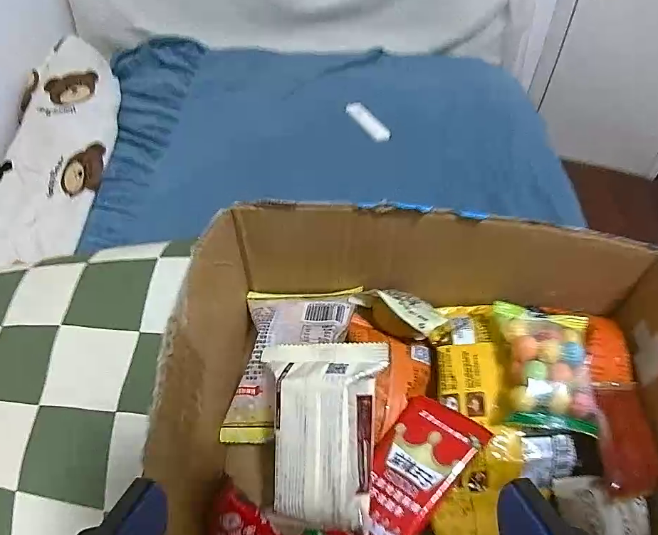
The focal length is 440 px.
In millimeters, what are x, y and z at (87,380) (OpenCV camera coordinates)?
(-195, 82, 307)

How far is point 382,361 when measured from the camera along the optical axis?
240 millimetres

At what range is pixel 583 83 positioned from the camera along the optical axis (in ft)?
5.115

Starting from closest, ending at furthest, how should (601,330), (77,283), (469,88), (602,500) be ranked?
1. (602,500)
2. (601,330)
3. (77,283)
4. (469,88)

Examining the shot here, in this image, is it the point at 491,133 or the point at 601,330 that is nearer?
the point at 601,330

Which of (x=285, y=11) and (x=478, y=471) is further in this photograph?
(x=285, y=11)

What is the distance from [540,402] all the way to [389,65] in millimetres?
1307

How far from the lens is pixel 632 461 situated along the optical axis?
226 millimetres

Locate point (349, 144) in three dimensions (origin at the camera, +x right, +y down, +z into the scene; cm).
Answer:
(4.9, -30.9, 106.9)

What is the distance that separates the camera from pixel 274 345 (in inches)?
10.73

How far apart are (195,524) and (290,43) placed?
1.475m

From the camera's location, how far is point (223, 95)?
118.6 cm

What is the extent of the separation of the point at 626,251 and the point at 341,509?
27.7 centimetres

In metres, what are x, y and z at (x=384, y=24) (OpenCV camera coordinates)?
(0.180, -0.841, 1.326)

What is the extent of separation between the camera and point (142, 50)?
4.228 ft

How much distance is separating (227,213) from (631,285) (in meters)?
0.321

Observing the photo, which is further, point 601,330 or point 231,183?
point 231,183

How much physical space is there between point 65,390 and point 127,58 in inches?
54.39

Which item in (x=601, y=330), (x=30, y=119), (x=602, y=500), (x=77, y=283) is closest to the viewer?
(x=602, y=500)

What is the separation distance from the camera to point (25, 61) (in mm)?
1010

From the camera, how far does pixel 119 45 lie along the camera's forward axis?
4.272 feet

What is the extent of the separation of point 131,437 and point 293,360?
0.143m

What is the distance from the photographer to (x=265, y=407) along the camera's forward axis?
0.883 feet
